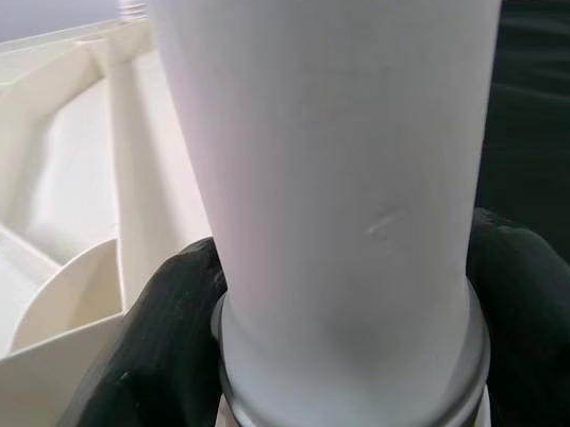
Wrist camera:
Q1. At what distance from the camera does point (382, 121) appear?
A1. 4.7 cm.

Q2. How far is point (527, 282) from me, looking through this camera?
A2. 6.0 cm.

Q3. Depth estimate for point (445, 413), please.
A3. 6.0 cm.

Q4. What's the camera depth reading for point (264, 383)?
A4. 6.3 cm.

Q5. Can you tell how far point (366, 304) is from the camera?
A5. 5.3 cm.

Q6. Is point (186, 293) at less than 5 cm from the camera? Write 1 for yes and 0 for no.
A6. 0

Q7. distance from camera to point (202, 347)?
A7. 6.4 cm.

